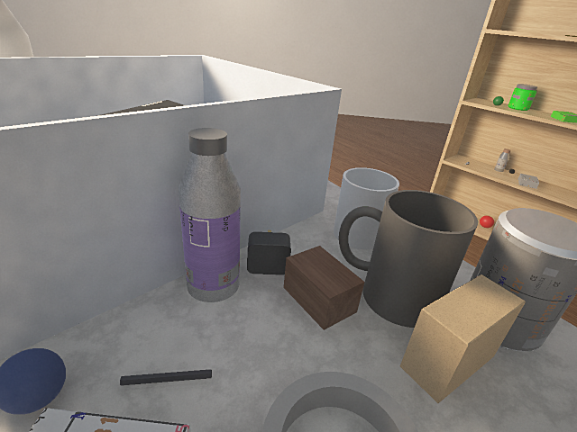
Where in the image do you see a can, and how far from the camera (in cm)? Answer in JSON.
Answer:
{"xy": [532, 270], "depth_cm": 26.8}

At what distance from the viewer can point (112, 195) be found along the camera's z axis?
27.0 cm

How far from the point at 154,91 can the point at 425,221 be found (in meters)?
0.46

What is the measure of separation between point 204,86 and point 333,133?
29.1 cm

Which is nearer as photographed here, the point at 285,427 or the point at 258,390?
the point at 285,427

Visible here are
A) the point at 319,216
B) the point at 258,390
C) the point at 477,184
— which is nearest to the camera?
the point at 258,390

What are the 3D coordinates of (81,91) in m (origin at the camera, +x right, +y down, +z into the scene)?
(-0.289, -0.174, 0.482)

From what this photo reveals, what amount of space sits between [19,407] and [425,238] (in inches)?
11.76

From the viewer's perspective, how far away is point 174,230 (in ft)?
1.07

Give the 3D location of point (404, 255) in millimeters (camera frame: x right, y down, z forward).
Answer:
(98, 33, 291)

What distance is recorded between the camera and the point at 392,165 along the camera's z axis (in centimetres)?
257.1

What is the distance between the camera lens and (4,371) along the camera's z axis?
0.705 ft

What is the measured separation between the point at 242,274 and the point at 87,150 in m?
0.19

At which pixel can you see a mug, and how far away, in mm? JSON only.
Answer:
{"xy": [411, 252], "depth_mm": 286}

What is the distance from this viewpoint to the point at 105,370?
0.26 meters

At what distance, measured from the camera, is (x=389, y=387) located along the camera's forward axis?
26.8 centimetres

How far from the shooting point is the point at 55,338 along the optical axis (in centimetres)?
28.2

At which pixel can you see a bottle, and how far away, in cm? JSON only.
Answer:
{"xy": [210, 218], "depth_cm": 28.3}

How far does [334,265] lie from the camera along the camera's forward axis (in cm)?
33.1

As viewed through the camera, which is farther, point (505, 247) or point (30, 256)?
point (505, 247)
